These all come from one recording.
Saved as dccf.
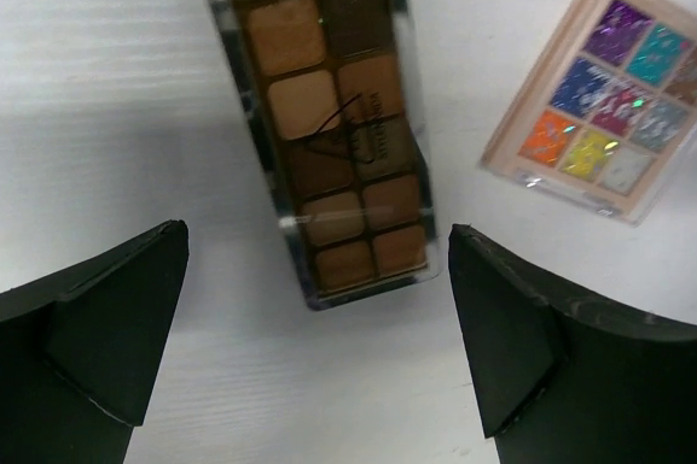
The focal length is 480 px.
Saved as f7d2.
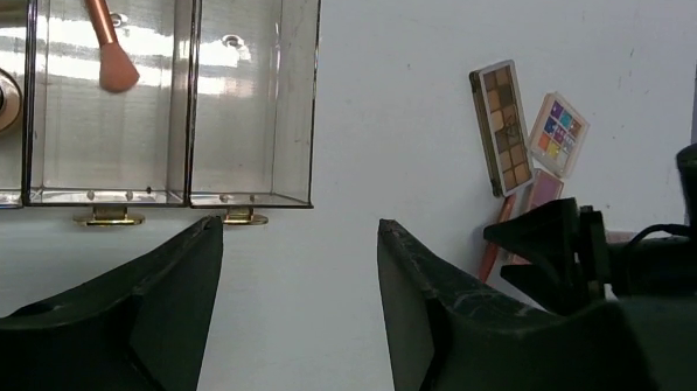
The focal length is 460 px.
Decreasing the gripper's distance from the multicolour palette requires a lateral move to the right.
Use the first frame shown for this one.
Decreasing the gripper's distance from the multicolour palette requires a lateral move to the right.
